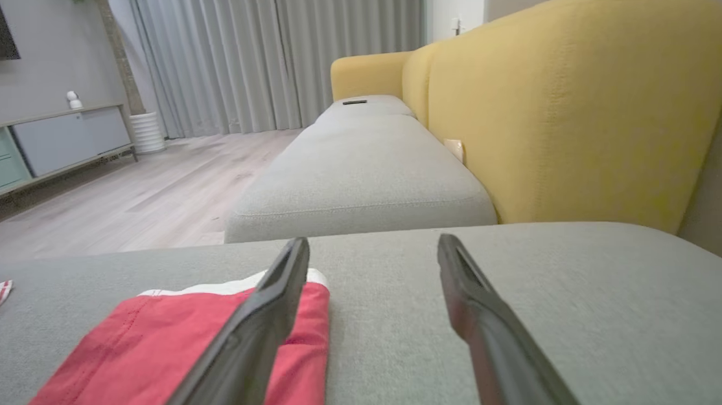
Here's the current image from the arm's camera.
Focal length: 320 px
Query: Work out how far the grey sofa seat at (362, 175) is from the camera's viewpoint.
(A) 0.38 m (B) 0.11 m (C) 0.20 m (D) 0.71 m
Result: D
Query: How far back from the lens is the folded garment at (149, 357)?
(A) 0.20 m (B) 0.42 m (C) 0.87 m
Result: A
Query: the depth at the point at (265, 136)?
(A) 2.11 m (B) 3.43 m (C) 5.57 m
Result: B
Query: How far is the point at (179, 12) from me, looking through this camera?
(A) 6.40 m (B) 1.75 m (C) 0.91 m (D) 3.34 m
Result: D
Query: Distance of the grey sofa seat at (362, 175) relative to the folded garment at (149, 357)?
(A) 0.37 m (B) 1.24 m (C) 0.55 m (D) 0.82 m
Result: C
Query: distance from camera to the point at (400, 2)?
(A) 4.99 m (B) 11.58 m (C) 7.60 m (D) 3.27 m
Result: D
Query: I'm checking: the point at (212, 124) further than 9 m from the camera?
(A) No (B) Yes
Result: A
